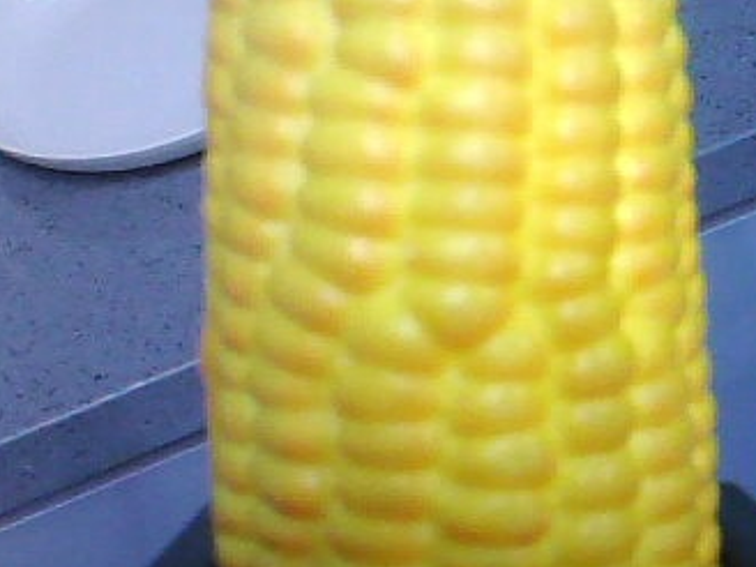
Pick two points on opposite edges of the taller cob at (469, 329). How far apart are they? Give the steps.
Actual size: about 4.3 cm
Opposite edges: (206, 329), (704, 329)
Size in the image = 704 - 206 = 498 px
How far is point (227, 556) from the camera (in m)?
0.10
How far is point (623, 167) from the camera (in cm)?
8.9
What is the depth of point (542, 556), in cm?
8.8
